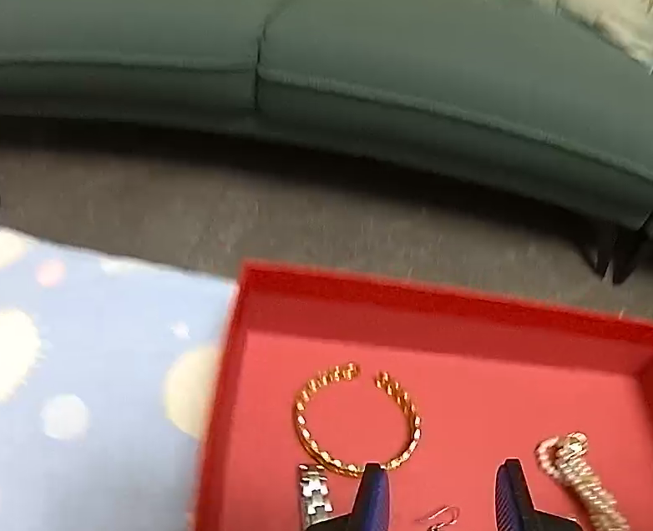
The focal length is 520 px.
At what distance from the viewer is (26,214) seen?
34.83 inches

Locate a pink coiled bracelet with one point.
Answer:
(582, 488)

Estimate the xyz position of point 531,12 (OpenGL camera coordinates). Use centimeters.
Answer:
(35.4, 49.8, -85.0)

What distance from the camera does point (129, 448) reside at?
212 mm

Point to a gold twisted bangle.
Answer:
(356, 417)

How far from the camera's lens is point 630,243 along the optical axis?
88.6 centimetres

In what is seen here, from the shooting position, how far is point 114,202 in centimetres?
92.8

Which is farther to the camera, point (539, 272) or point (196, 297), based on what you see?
point (539, 272)

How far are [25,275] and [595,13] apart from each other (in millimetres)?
1062

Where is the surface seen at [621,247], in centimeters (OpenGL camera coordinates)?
(57.5, 5.2, -90.6)

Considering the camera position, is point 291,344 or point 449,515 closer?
point 449,515

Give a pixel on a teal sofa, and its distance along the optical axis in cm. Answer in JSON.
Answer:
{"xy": [356, 68], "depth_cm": 68.4}

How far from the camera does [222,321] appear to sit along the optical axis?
0.267 metres

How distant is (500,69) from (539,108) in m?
0.079

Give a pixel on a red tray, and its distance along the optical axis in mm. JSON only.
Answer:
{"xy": [443, 300], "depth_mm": 239}

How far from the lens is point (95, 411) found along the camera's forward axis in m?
0.223

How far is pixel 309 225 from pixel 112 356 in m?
0.702

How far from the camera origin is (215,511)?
7.21 inches

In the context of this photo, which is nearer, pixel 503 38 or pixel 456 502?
pixel 456 502

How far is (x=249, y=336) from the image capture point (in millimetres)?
260

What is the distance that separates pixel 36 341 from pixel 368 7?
0.691 meters

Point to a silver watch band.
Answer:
(316, 495)
